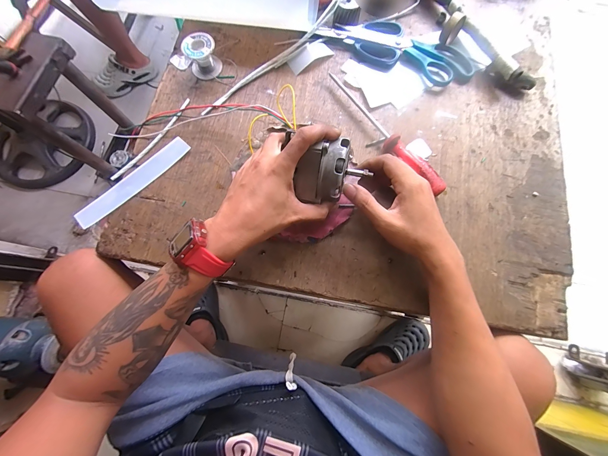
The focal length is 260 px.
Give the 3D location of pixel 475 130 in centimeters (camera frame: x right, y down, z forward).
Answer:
(26.9, -15.2, 40.4)

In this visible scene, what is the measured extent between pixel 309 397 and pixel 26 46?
1.10 metres

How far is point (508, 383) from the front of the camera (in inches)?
10.33

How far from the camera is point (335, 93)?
42.4 cm

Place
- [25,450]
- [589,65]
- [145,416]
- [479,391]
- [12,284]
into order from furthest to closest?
[589,65] → [12,284] → [145,416] → [479,391] → [25,450]

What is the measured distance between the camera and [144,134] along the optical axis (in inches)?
15.97

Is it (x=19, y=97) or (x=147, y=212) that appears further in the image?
(x=19, y=97)

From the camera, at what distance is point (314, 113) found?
0.41m

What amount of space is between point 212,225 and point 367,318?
66.2cm

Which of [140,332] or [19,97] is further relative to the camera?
[19,97]

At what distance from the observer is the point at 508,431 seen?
24.9 cm

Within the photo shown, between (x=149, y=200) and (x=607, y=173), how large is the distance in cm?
255.5

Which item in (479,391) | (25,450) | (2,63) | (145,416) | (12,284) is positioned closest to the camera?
(25,450)

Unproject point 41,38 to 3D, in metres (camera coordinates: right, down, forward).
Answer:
(-0.705, -0.510, 0.695)

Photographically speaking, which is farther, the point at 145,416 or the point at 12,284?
the point at 12,284

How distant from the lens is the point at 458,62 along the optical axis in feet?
1.40

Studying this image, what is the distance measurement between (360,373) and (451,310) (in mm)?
358

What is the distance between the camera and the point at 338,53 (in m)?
0.44

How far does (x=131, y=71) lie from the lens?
1171 millimetres

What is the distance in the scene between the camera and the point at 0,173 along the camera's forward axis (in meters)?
1.12

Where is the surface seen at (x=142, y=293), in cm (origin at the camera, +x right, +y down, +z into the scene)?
(-16.6, 6.8, 26.6)

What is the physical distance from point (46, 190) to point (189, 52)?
1208 mm

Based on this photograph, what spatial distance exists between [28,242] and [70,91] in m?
0.64
